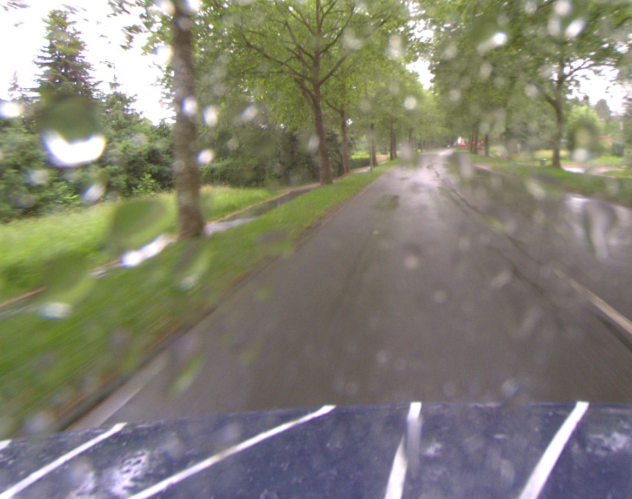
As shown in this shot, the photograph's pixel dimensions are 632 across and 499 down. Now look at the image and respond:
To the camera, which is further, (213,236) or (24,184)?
(24,184)

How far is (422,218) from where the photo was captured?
11821 mm

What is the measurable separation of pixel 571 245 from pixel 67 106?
41.5 metres

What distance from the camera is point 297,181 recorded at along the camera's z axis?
4810cm

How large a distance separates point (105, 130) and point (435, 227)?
30.2 m

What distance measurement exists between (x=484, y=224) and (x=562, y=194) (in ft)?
22.9

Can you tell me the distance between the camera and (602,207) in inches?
502

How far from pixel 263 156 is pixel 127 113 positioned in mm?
12598

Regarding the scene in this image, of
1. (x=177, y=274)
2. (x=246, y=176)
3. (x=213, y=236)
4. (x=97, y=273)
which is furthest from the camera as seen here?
(x=246, y=176)

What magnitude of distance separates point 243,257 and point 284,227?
335 cm

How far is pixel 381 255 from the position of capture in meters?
8.22

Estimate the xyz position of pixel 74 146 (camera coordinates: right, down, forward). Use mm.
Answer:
(-13684, -6309, 32000)

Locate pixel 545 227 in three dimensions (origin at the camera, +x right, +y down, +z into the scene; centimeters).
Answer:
(459, -37, 919)

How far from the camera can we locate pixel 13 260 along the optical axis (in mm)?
14799

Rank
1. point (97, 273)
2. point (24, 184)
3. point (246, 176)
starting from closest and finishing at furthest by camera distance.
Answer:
point (97, 273)
point (24, 184)
point (246, 176)

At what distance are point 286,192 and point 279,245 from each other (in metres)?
29.7

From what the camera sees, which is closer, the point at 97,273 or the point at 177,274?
the point at 177,274

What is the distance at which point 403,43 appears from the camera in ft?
81.5

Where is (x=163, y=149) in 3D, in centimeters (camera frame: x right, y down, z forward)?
(-1056, -750, 3829)

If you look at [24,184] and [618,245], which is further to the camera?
[24,184]

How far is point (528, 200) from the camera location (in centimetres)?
1406

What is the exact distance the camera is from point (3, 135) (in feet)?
90.5

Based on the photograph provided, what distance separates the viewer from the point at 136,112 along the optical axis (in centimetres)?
4040
